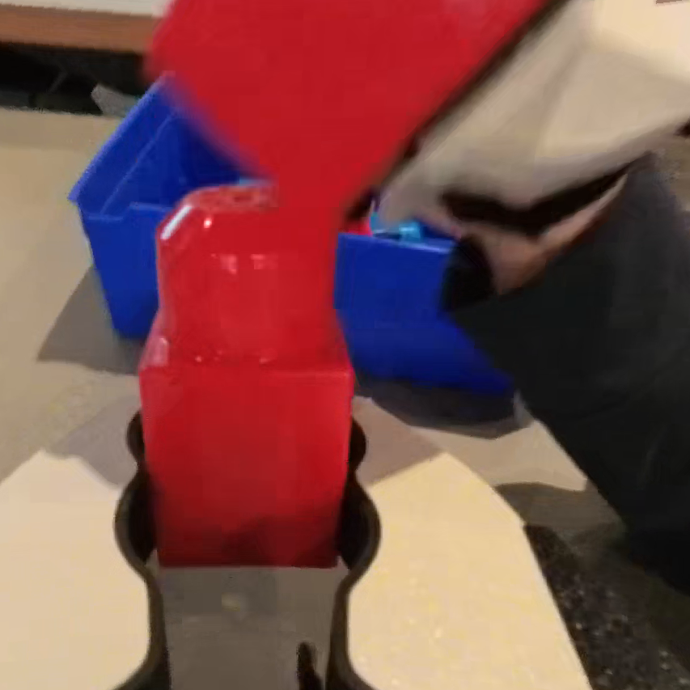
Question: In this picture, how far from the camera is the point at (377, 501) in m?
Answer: 0.10 metres

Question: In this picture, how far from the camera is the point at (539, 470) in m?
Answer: 0.39 metres

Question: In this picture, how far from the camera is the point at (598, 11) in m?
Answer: 0.08 metres

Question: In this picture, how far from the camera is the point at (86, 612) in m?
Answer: 0.07 metres

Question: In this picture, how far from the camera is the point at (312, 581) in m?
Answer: 0.31 metres

